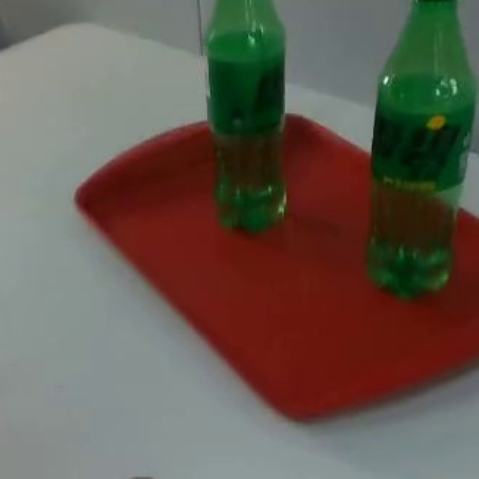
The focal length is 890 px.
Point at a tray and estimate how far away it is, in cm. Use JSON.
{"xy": [285, 303], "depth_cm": 67.3}
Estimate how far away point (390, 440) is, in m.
0.564
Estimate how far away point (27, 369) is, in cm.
63.8
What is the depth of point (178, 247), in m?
0.742
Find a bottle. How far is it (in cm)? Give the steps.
Pixel: (246, 40)
Edges: (209, 78), (284, 78)
Size in pixels = 284 - 209 = 75 px
Real size: about 5.7 cm
Distance = focal length * real size / size in pixels = 890 * 5.7 / 75 = 67.6 cm
